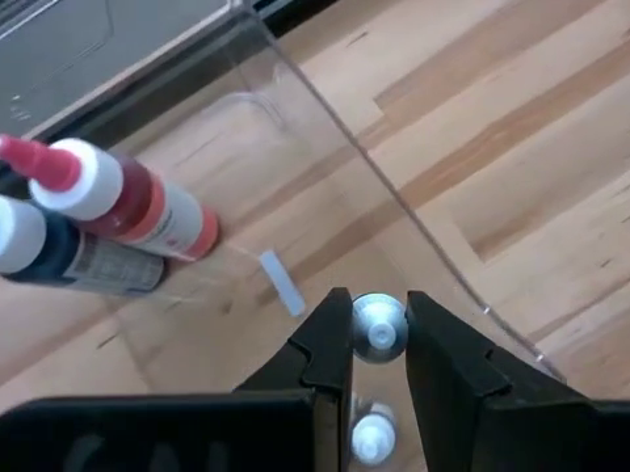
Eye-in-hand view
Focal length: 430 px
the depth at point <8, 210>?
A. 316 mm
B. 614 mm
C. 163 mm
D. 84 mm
C. 163 mm

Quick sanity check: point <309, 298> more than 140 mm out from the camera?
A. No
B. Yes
B. Yes

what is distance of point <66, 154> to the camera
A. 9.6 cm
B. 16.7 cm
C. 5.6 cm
B. 16.7 cm

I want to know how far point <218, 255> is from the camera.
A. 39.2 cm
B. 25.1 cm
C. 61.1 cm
B. 25.1 cm

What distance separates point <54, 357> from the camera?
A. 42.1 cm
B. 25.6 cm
B. 25.6 cm

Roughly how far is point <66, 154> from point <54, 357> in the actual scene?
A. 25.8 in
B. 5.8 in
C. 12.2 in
B. 5.8 in

